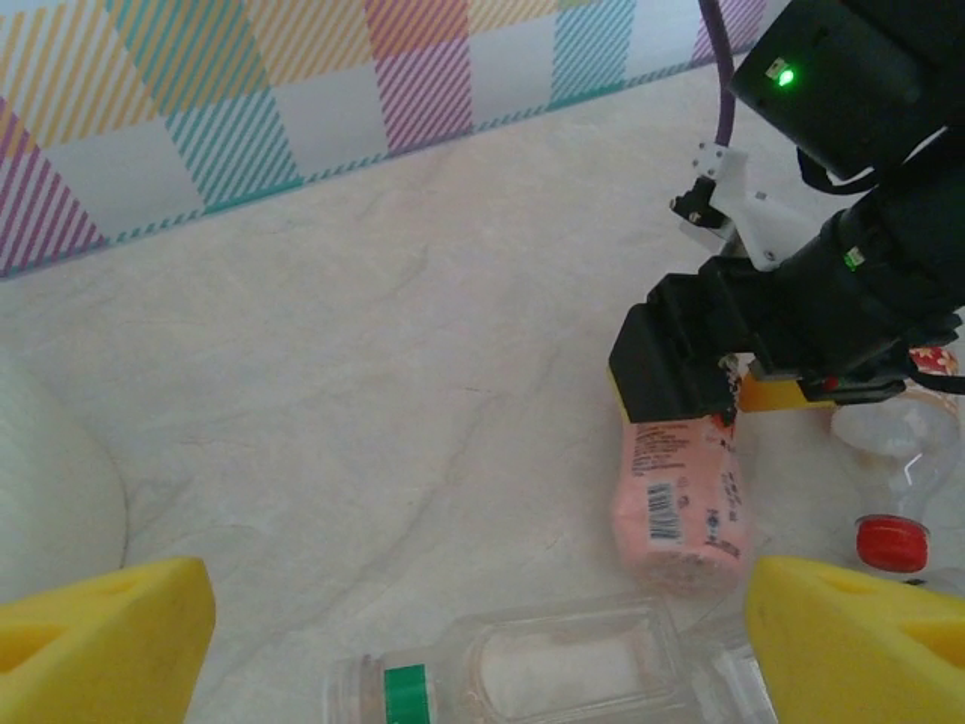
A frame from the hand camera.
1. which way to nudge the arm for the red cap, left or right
right
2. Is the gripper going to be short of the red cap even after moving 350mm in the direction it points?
no
